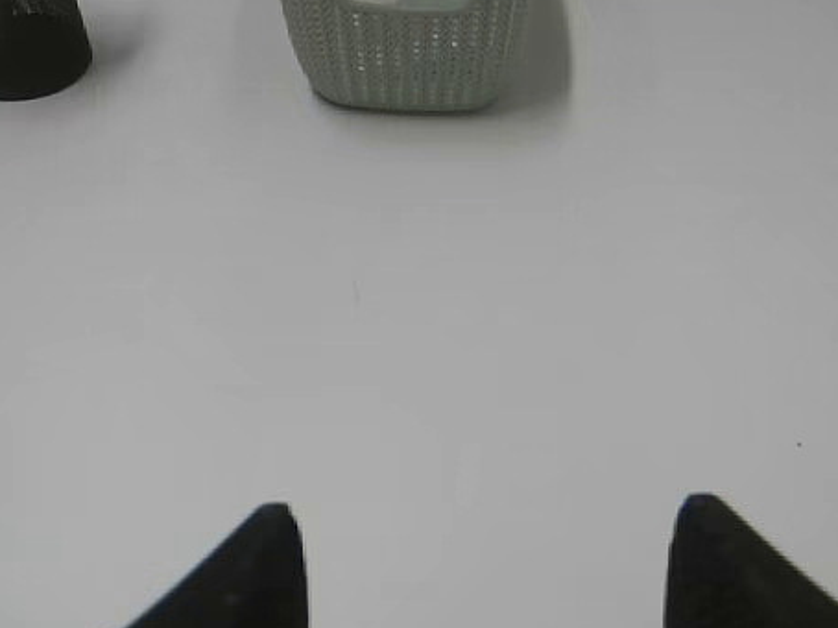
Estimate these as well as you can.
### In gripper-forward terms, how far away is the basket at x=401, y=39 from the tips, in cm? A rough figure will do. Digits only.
42

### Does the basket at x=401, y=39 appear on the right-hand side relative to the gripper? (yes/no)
No.

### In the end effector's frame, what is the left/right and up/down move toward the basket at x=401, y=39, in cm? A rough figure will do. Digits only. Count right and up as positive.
[-4, 4]

